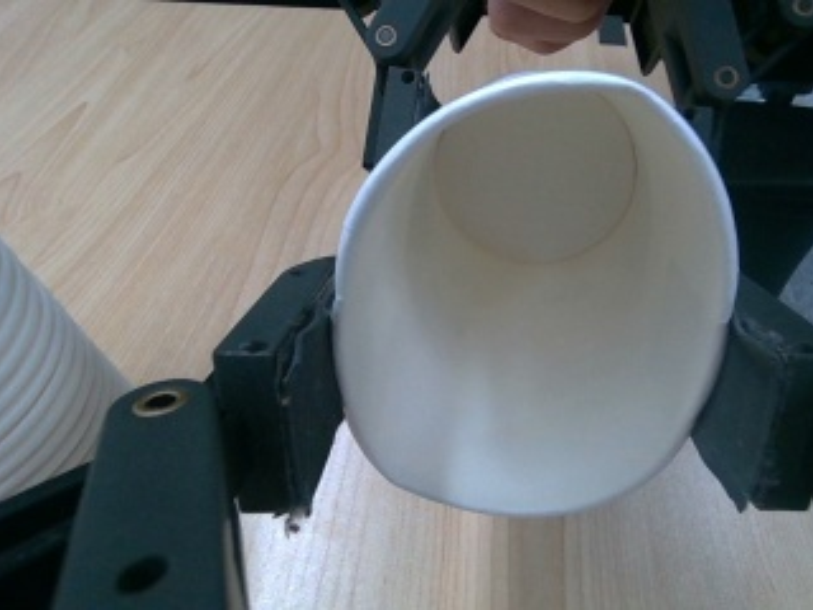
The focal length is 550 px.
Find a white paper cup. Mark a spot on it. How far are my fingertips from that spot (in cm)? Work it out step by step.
Where the fingertips would meet: pixel (521, 315), depth ≈ 11.2 cm
White paper cup: pixel (537, 257), depth ≈ 15.5 cm
Forward = object depth − fingertip depth = 15.5 − 11.2 = 4.3 cm
Right of the fingertips ≈ 0.8 cm
Down from the fingertips ≈ -1.5 cm
Total distance = √(forward² + right² + down²) = √(4.3² + 0.8² + (-1.5)²) = 4.6 cm
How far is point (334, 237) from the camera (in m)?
0.273
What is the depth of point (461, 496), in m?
0.094
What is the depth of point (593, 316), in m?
0.126
